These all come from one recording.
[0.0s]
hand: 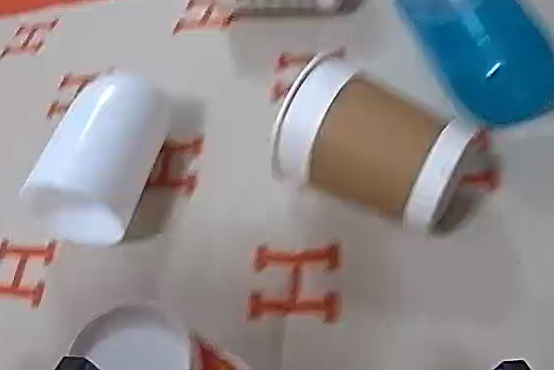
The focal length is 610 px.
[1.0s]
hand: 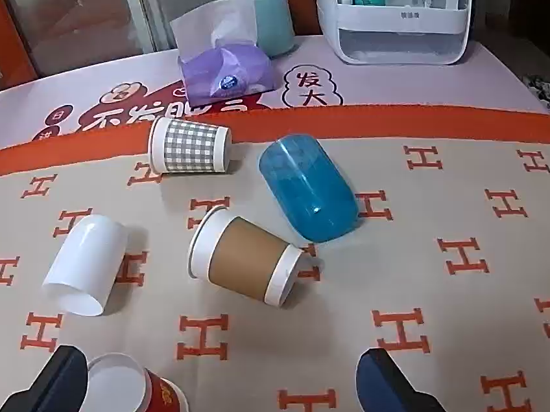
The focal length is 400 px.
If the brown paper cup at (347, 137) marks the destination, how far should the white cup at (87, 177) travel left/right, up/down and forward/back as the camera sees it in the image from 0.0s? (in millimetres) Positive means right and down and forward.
[137, -16, -29]
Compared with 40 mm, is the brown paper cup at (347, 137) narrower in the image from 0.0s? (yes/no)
no
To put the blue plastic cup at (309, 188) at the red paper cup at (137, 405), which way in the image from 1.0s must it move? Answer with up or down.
down
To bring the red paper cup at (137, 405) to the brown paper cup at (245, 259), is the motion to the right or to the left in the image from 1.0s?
right
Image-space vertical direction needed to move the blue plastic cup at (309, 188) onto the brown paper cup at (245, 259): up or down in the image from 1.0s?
down
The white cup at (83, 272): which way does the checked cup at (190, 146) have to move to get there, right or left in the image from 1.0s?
left
